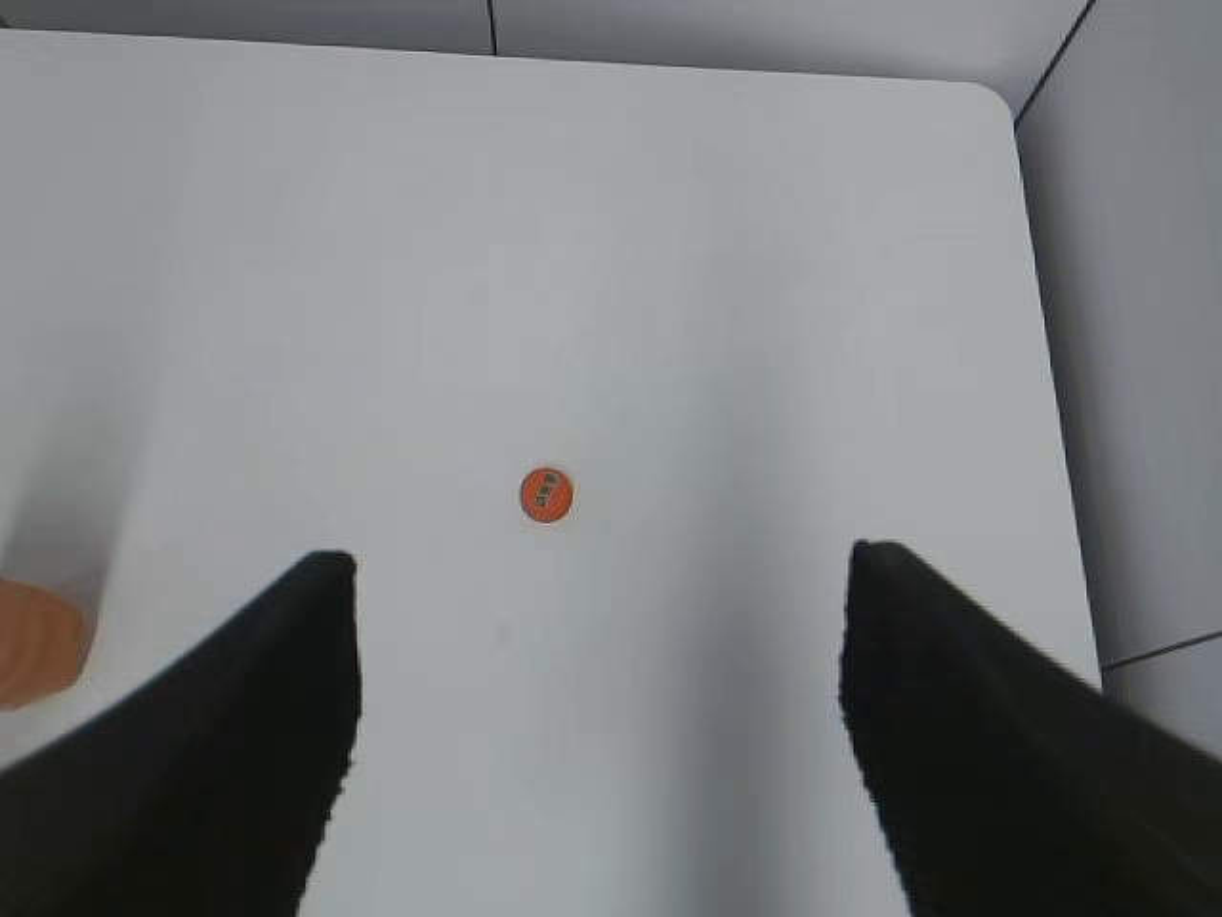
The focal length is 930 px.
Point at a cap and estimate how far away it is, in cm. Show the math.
Location: (545, 497)
Endpoints: (547, 467), (547, 522)
Span in pixels = 522 - 467 = 55 px
Real span ~ 3.2 cm
Distance = focal length * real span / span in pixels = 930 * 3.2 / 55 = 54.1 cm
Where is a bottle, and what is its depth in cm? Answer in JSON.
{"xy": [37, 646], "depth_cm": 45.3}
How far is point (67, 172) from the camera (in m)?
0.61
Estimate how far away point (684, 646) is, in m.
0.50
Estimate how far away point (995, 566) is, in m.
0.52
